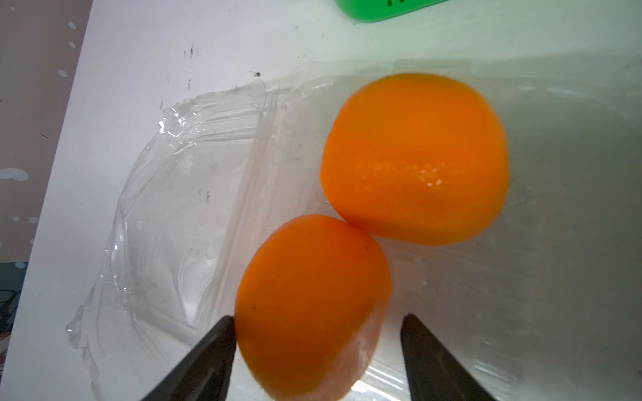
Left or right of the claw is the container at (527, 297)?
right
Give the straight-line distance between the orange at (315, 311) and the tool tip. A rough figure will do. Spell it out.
twenty-one millimetres
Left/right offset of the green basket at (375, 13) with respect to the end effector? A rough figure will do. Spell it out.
thirty-seven millimetres to the right
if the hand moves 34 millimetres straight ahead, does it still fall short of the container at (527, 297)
no
